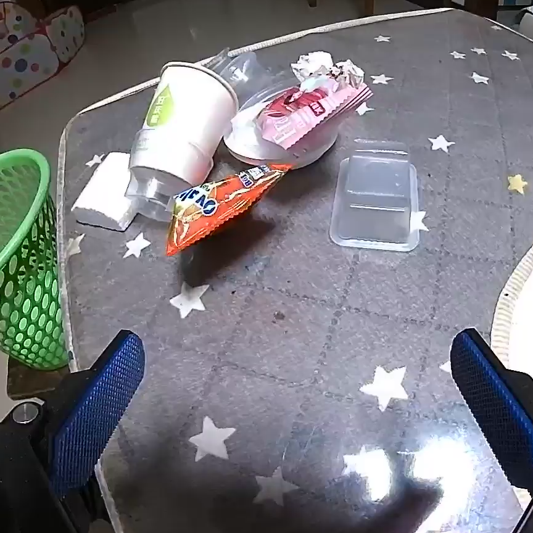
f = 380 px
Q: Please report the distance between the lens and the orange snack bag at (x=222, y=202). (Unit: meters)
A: Approximately 0.203 m.
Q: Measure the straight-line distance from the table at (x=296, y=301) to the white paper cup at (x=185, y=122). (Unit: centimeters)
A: About 14.4 cm apart.
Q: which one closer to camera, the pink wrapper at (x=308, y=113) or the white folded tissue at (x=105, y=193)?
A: It looks like the pink wrapper is nearer.
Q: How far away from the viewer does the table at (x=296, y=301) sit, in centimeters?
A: It's 22.6 cm away.
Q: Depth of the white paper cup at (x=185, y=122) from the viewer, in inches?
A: Looks like 9.9 in.
